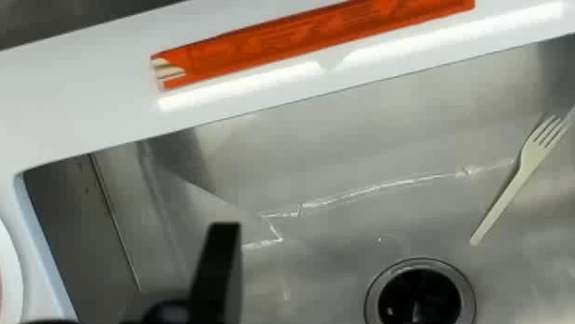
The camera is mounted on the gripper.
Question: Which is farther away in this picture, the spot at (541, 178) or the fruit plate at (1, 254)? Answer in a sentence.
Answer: Between the spot at (541, 178) and the fruit plate at (1, 254), the greater distance from the camera belongs to the spot at (541, 178).

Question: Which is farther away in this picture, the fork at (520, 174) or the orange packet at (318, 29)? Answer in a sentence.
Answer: Between the fork at (520, 174) and the orange packet at (318, 29), the greater distance from the camera belongs to the fork.

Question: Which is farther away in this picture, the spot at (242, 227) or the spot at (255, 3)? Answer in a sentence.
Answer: Between the spot at (242, 227) and the spot at (255, 3), the greater distance from the camera belongs to the spot at (242, 227).

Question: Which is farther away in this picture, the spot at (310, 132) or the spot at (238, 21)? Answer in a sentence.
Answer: Between the spot at (310, 132) and the spot at (238, 21), the greater distance from the camera belongs to the spot at (310, 132).

